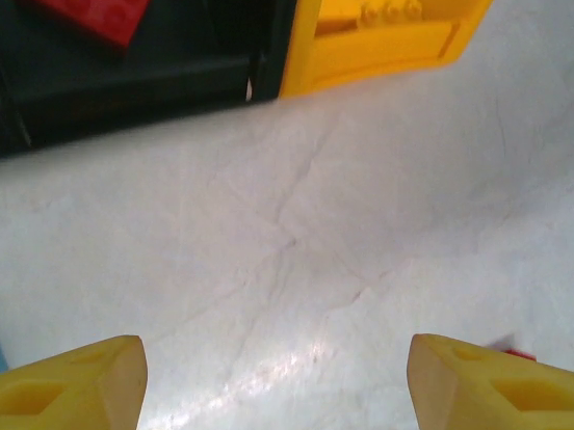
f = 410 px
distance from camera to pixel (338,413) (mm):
245
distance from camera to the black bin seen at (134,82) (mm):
149
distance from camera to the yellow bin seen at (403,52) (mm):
212
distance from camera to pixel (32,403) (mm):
71
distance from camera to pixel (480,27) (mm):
291
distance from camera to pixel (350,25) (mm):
204
